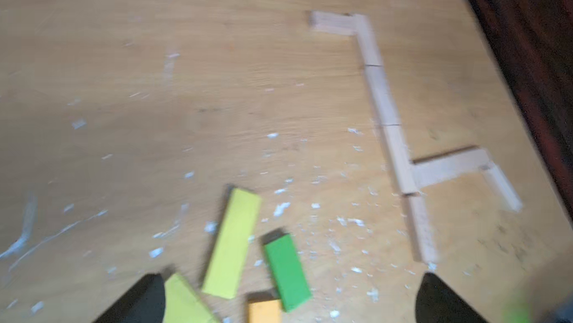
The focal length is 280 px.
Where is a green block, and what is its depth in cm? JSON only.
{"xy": [281, 252], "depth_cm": 27.5}
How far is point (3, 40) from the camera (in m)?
0.254
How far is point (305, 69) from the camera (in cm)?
38.8
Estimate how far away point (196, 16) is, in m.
0.344
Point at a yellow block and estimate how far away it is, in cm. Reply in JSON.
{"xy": [264, 311], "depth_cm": 25.3}
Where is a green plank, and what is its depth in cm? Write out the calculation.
Pixel: (222, 276)
Endpoints: (217, 239), (247, 248)
Apparent size = √((247 − 217)² + (248 − 239)²) = 31 px
Actual size ≈ 3.0 cm
Distance from the camera = focal length × actual size / apparent size = 280 × 3.0 / 31 = 27.1 cm
